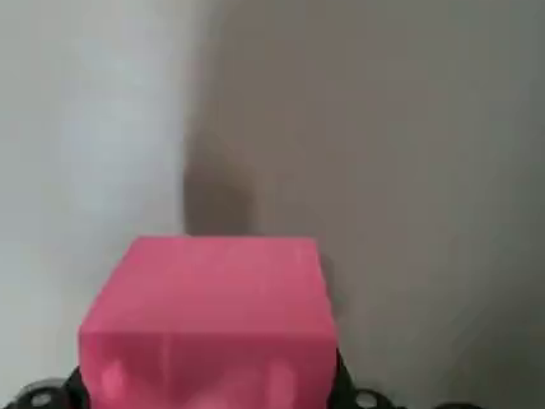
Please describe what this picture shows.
A glossy pink block-shaped object appears at the bottom of the view between dark mechanical parts, against a plain, pale grey surface with soft shadows.

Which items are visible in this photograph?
A pink block-like object, dark gripper parts, a pale surface

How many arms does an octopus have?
Eight arms

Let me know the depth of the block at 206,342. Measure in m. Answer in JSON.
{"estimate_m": 0.112}

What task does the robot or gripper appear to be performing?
Possibly gripping or moving an object

